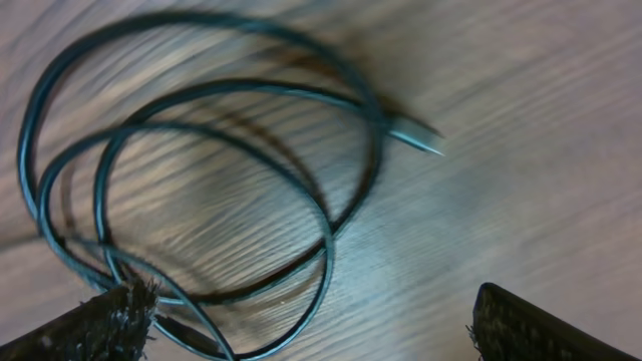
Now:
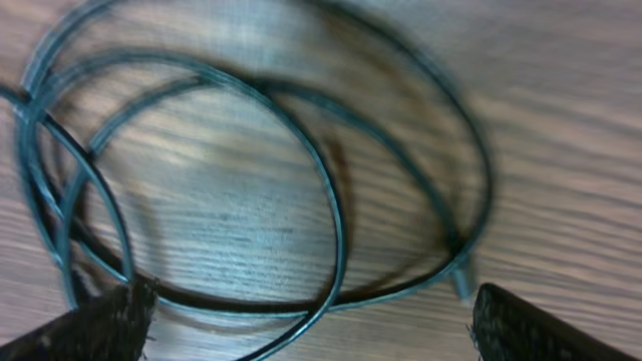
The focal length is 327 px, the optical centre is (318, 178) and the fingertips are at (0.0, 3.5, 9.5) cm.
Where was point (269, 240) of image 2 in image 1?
[256, 213]
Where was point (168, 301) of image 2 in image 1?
[230, 300]
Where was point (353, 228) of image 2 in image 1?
[299, 160]
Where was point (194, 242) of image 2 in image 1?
[213, 249]
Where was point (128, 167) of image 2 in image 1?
[132, 232]
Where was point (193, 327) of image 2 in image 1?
[267, 307]
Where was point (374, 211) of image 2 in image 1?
[302, 137]
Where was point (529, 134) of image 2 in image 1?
out of view
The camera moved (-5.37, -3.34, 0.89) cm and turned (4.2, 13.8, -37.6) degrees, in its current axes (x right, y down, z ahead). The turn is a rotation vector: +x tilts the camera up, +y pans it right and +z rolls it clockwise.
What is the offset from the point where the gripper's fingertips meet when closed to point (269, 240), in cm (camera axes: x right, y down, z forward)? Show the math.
Match in image 1: (256, 213)
Lens distortion: small
Without the rotation = (256, 213) rotated by (-4.2, -13.8, 37.6) degrees = (156, 164)
Shift in x = 156 - 269 = -113 px
Pixels from centre = 156 - 318 = -162 px
Depth = (focal length × move right - pixels from centre × move ahead) / shift = (327 × (-5.37) - (-162) × 0.89) / (-113) = (-1755.99 - (-144.18)) / (-113) = -1611.81 / (-113) = 14.3 cm
Right of the camera = (x - centre x) × depth / focal length = (269 - 318) × 14.3 / 327 = -2.1 cm
Down from the camera = (y - centre y) × depth / focal length = (240 - 178) × 14.3 / 327 = 2.7 cm
From the fingertips = (right, down, depth) - fingertips = (-2.1, 2.7, 14.3) - (0.0, 3.5, 9.5) = (-2.1, -0.8, 4.8) cm
Between the fingers? no
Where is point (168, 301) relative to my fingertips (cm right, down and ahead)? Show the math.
Match in image 1: (230, 300)
Lens distortion: small
Without the rotation = (230, 300) rotated by (-4.2, -13.8, 37.6) degrees = (63, 224)
Shift in x = 63 - 168 = -105 px
Pixels from centre = 63 - 318 = -255 px
Depth = (focal length × move right - pixels from centre × move ahead) / shift = (327 × (-5.37) - (-255) × 0.89) / (-105) = (-1755.99 - (-226.95)) / (-105) = -1529.04 / (-105) = 14.6 cm
Right of the camera = (x - centre x) × depth / focal length = (168 - 318) × 14.6 / 327 = -6.7 cm
Down from the camera = (y - centre y) × depth / focal length = (301 - 178) × 14.6 / 327 = 5.5 cm
From the fingertips = (right, down, depth) - fingertips = (-6.7, 5.5, 14.6) - (0.0, 3.5, 9.5) = (-6.7, 2.0, 5.1) cm
Between the fingers? no
